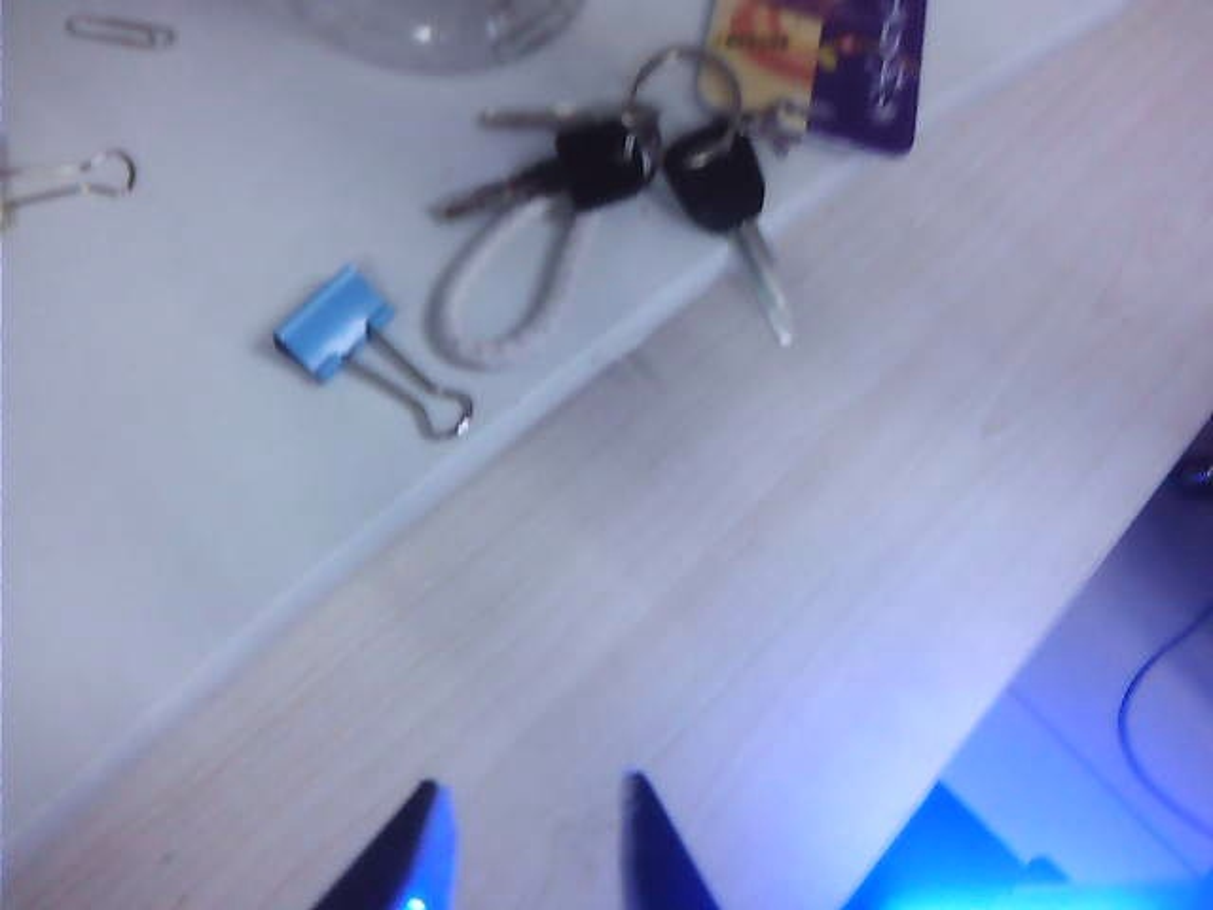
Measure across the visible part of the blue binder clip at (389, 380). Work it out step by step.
Physical span: about 4.6 cm
Endpoints: (308, 300), (448, 439)
Apparent span = sqrt((448 - 308)^2 + (439 - 300)^2) = 197 px
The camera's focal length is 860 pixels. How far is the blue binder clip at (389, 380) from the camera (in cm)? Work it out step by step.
Distance = focal length * physical span / apparent span = 860 * 4.6 / 197 = 20.1 cm
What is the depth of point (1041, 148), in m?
0.36
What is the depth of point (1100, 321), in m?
0.33
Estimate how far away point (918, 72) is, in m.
0.27
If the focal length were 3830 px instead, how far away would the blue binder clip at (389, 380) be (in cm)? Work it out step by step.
Distance = focal length * physical span / apparent span = 3830 * 4.6 / 197 = 89.4 cm
